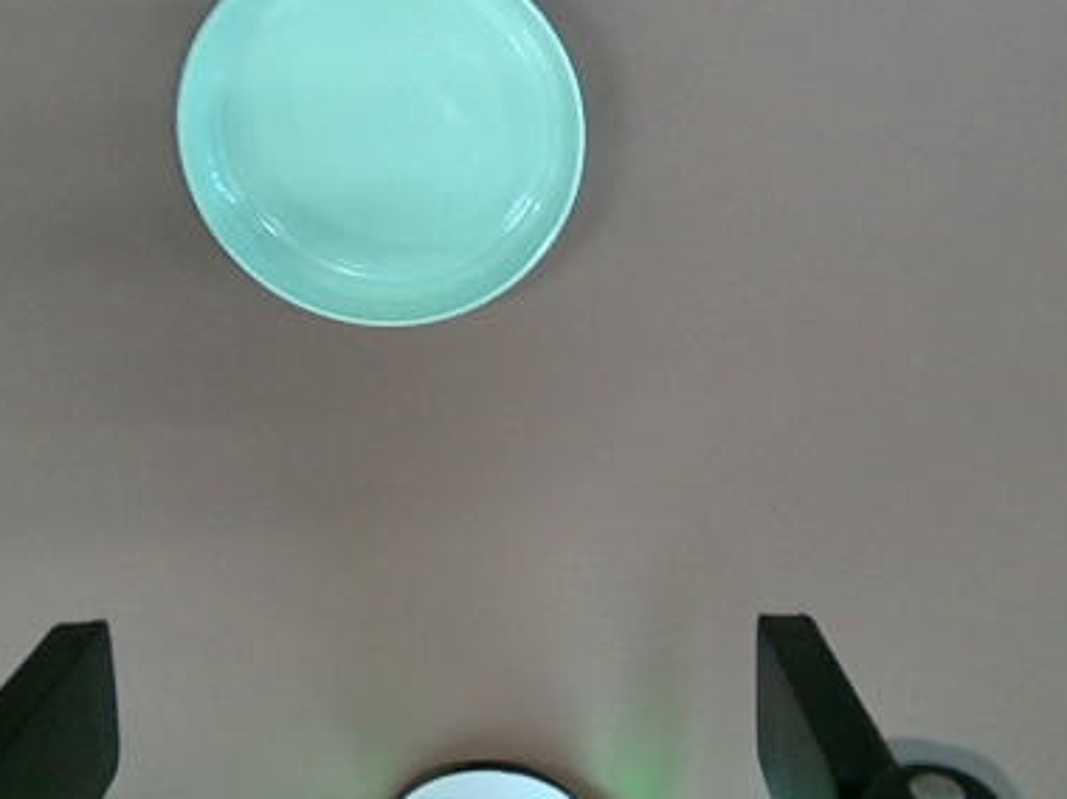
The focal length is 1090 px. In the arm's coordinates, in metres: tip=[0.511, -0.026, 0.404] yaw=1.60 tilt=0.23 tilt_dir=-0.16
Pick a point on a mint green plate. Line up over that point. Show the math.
Mint green plate: pixel (384, 130)
Spot straight below the gripper: (512, 91)
Gap right in the image: about -0.065 m
Gap up in the image: about -0.020 m
Image right, in the arm's axes = (cos(yaw), sin(yaw)) = (cos(1.60), sin(1.60)) = (-0.029, 1.000)
Image up, in the arm's axes = (-sin(yaw), cos(yaw)) = (-1.000, -0.029)
Move = gap right * image right + gap up * image up = -0.065 * (-0.029, 1.000) + (-0.020) * (-1.000, -0.029) = (0.022, -0.064) m
New position = tip + move = (0.511, -0.026) + (0.022, -0.064) = (0.533, -0.090) m
Distance to move = sqrt(0.022^2 + (-0.064)^2) = 0.068 m
Lined up to begin with (within 0.02 m)? 0.068 >= 0.02, so no
